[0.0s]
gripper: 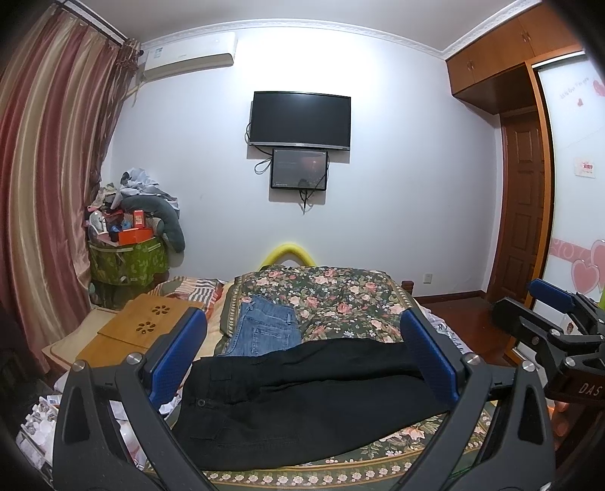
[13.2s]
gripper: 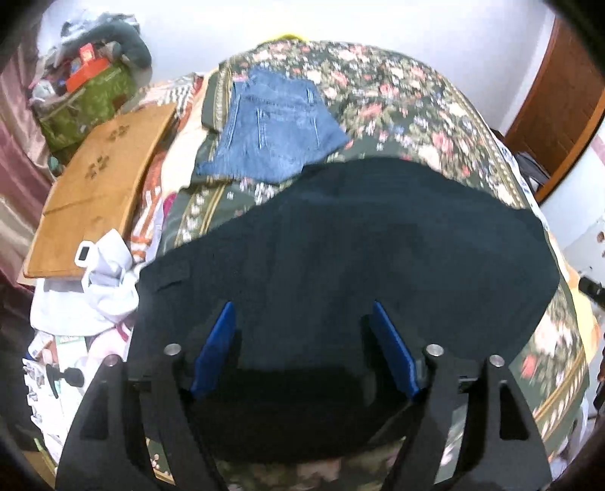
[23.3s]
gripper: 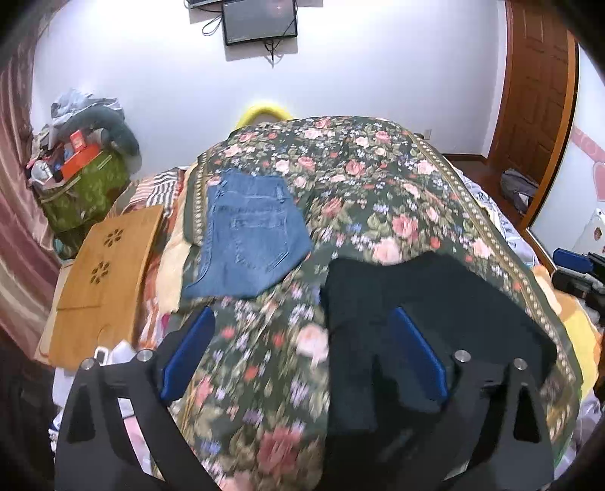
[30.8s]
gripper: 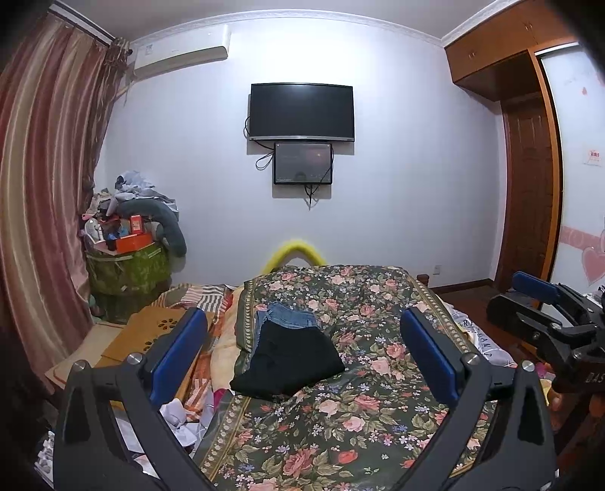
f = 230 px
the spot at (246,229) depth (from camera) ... 162.1 cm.
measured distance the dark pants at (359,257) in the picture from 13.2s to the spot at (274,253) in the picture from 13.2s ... 6.5 cm.
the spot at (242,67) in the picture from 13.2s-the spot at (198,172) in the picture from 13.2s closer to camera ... The spot at (198,172) in the picture from 13.2s.
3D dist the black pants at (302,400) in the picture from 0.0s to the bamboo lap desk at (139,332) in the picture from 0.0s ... 60.9 cm.
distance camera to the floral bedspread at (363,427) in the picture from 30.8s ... 26.4 cm.
